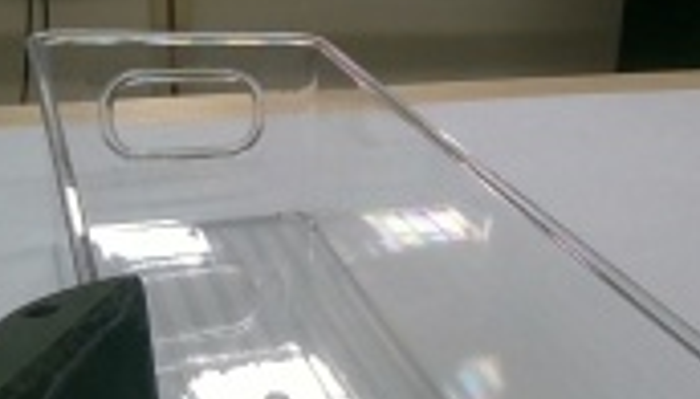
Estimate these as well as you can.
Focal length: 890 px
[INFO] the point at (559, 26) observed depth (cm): 195
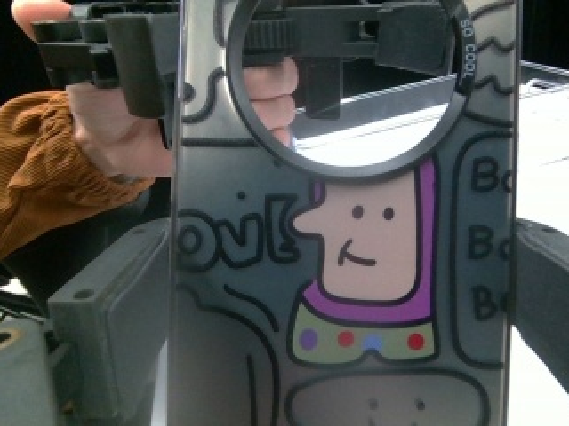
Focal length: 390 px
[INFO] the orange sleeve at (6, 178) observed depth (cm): 26
